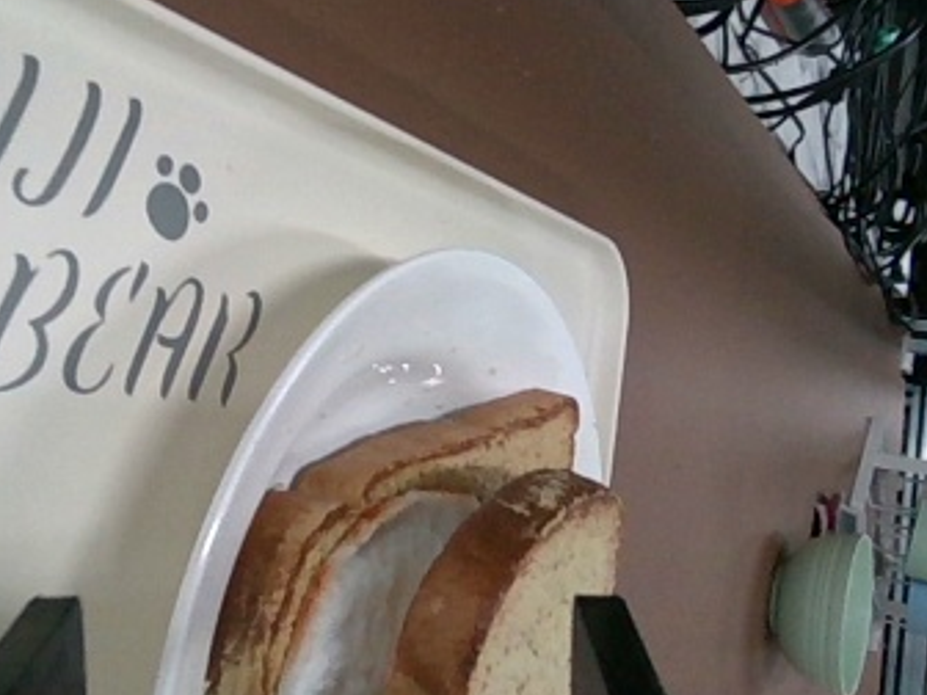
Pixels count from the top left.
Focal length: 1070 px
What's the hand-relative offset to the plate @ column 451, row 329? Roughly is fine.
Right by 3 centimetres; up by 2 centimetres; forward by 17 centimetres
